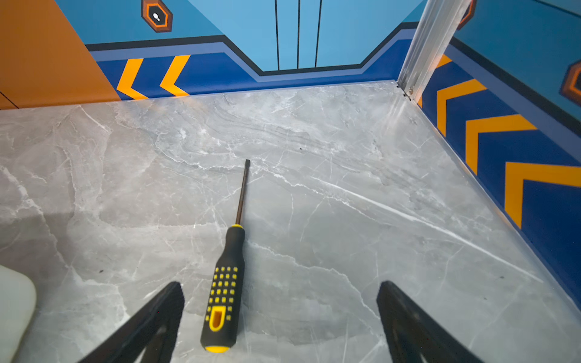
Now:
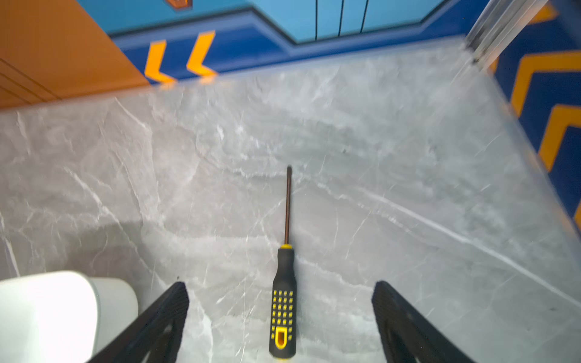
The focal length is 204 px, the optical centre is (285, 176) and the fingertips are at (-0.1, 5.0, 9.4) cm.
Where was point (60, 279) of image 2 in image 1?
out of view
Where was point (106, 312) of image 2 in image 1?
out of view
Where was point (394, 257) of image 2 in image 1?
[349, 237]
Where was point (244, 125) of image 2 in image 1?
[207, 128]
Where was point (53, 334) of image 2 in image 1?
out of view
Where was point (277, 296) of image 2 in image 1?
[219, 272]
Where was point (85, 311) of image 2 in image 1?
out of view
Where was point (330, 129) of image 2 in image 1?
[288, 132]
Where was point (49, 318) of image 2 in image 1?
out of view
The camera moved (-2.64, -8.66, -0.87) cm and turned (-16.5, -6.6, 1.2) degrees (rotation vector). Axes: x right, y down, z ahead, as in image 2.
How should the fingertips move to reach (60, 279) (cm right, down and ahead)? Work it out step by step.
Same point in image 1: out of view, so can't triangulate
Depth by eye ~ 19.7 cm
Right of the camera ~ -21.7 cm
Down from the camera ~ 9.3 cm
From the fingertips = (right, down, depth) - fingertips = (-21.7, 9.3, 19.7) - (-0.1, 5.0, 9.4) = (-21.6, 4.3, 10.3) cm
Between the fingers? no
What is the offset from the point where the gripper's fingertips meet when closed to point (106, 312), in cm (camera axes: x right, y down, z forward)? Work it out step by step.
Same point in image 1: out of view, so can't triangulate
Depth by eye ~ 19.1 cm
Right of the camera ~ -16.8 cm
Down from the camera ~ 12.0 cm
From the fingertips = (right, down, depth) - fingertips = (-16.8, 12.0, 19.1) - (-0.1, 5.0, 9.4) = (-16.7, 7.0, 9.7) cm
Between the fingers? no
